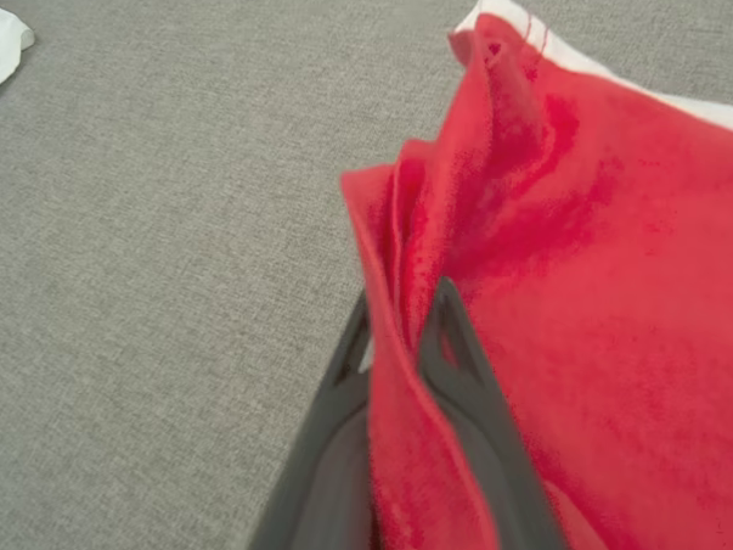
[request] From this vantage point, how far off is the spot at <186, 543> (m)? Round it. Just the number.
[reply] 0.17
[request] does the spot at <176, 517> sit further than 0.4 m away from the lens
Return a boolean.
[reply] False
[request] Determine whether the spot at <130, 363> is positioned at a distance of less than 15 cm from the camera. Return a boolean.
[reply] False
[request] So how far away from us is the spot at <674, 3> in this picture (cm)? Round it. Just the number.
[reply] 20
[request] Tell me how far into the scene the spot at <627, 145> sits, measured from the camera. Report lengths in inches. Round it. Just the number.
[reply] 6
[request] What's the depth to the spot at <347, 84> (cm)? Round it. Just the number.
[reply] 23
